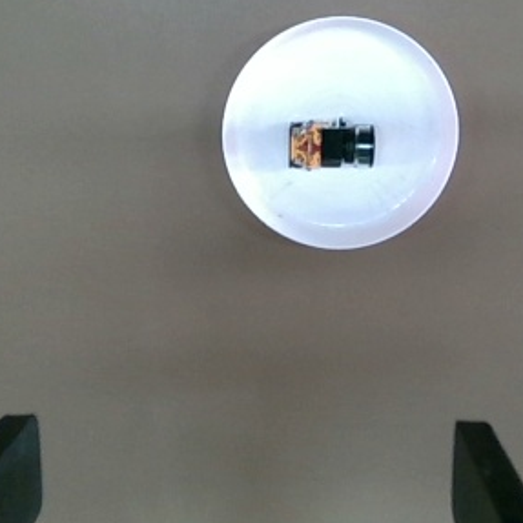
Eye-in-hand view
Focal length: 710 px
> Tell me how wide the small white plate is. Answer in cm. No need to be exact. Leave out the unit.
18
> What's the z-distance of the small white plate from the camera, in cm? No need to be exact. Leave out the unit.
59
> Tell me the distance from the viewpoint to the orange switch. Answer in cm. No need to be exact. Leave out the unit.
54
